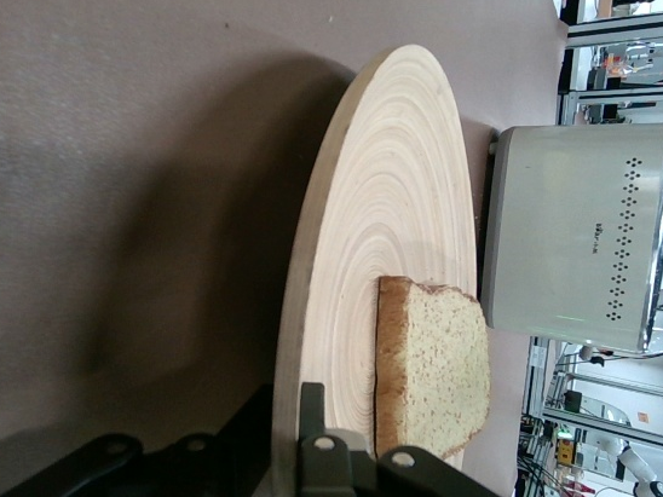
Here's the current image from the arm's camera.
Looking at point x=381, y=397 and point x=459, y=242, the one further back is point x=459, y=242.
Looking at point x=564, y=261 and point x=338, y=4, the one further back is point x=564, y=261.
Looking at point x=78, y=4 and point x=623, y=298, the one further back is point x=623, y=298.
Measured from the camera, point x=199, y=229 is 0.163 m away.
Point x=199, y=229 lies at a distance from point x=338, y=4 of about 0.140 m.
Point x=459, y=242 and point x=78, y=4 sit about 0.288 m from each other.
